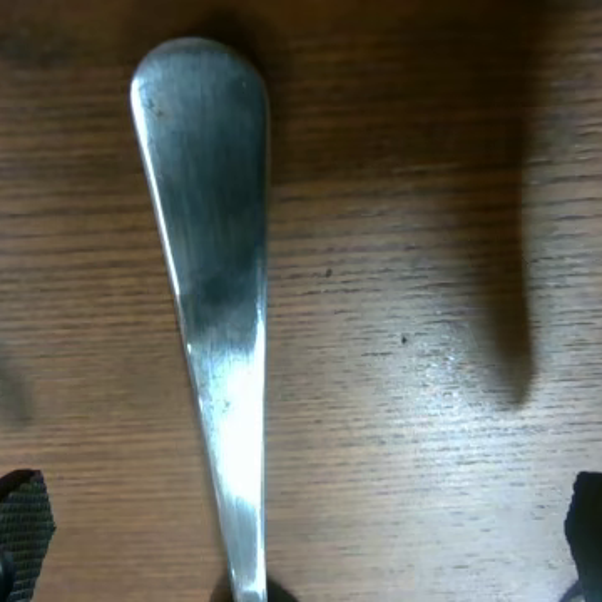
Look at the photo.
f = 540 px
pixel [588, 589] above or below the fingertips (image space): Below.
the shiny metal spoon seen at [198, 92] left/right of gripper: Left.
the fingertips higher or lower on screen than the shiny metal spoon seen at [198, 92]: Lower.
